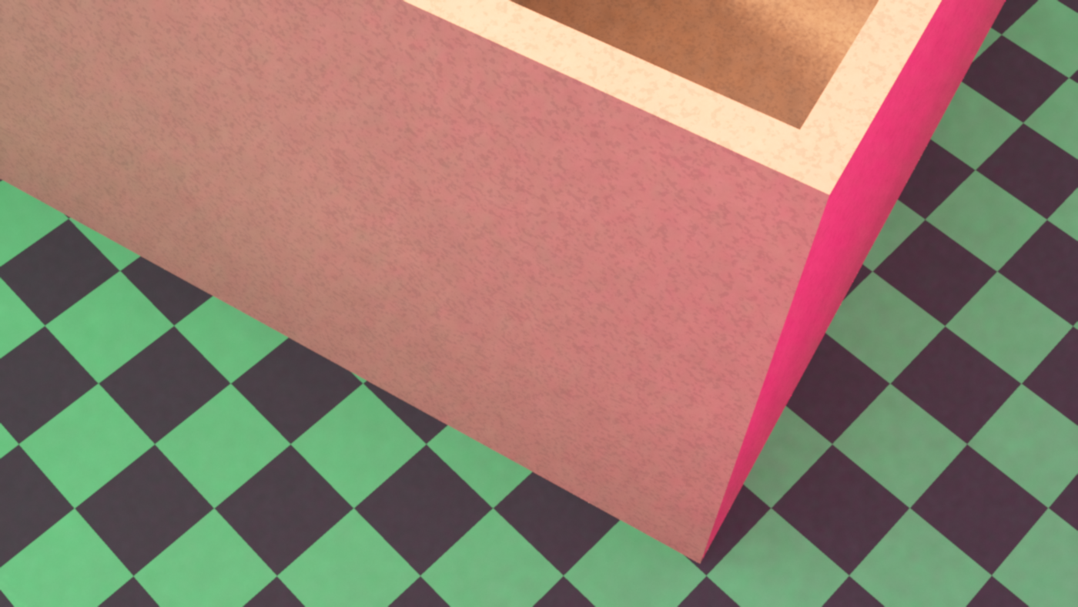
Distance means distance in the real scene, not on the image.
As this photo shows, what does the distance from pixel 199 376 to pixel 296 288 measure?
4.9cm

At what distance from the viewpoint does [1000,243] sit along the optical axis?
39.1 centimetres

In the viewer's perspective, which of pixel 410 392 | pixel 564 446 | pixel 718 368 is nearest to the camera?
pixel 718 368

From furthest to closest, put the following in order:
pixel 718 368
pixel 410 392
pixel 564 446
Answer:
pixel 410 392
pixel 564 446
pixel 718 368

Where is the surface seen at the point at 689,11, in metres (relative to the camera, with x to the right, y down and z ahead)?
(0.051, -0.099, 0.434)

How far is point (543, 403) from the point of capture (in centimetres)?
31.1

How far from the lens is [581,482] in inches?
13.34

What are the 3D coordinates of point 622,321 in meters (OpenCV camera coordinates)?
(0.017, 0.004, 0.258)

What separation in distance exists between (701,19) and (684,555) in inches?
7.42

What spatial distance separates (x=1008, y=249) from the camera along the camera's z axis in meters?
0.390

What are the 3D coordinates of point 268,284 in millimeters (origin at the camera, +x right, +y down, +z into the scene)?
(-74, -5, 348)

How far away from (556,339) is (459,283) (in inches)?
0.99

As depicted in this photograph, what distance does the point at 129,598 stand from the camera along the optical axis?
0.333 meters

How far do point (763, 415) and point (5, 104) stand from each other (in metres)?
0.219

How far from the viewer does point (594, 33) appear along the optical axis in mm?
429

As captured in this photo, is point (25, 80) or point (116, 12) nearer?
point (116, 12)

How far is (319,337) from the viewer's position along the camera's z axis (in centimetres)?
35.9

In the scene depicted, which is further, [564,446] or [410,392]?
[410,392]

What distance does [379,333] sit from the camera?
0.333 metres

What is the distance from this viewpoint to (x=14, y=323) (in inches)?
14.76

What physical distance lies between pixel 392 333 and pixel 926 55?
15.2cm

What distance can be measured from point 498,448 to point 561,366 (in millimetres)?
70

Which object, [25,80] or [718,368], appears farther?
[25,80]
